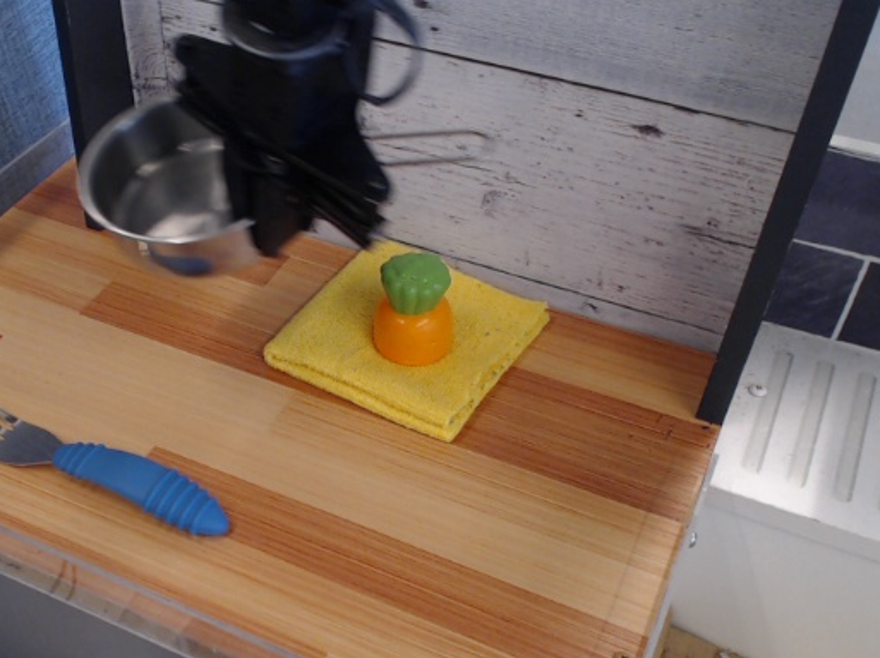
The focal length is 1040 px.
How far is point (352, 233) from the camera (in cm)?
38.8
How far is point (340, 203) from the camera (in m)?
0.384
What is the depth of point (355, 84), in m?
0.379
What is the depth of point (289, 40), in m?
0.329
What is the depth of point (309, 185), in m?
0.387
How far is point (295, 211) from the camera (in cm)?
39.6
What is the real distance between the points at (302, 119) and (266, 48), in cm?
3.8
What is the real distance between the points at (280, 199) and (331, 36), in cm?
7.0
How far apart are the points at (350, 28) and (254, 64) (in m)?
0.039
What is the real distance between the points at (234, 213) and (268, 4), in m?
0.113
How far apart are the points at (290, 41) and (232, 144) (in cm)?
6.8
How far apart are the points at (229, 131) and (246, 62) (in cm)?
4.4
